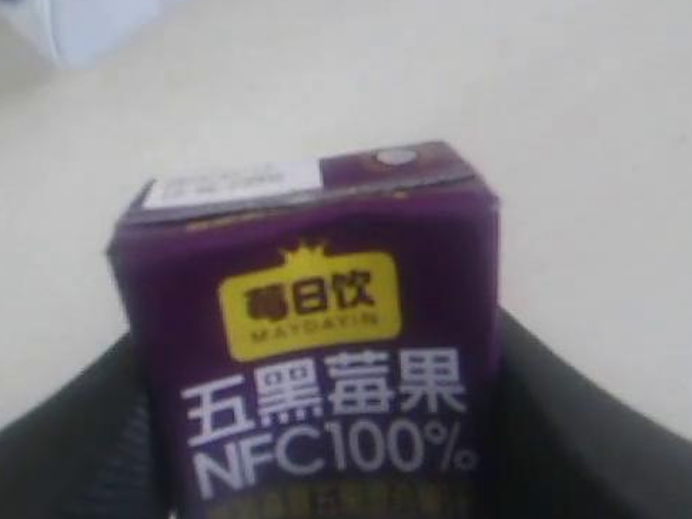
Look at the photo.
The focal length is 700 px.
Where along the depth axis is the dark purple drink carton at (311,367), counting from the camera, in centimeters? 9.4
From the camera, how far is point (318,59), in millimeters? 190
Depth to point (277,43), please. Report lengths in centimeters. 18.7
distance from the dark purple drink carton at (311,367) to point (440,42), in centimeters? 12.9
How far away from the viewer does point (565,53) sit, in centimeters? 20.1
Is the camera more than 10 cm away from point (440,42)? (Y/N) Y
